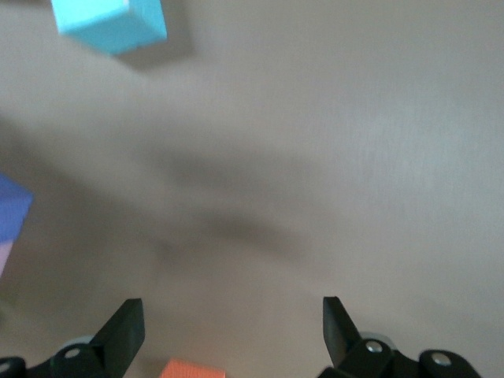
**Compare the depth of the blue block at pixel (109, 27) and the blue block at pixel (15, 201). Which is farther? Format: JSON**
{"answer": "blue block at pixel (15, 201)"}

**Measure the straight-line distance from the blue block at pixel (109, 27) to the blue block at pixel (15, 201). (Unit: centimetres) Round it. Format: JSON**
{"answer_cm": 20}

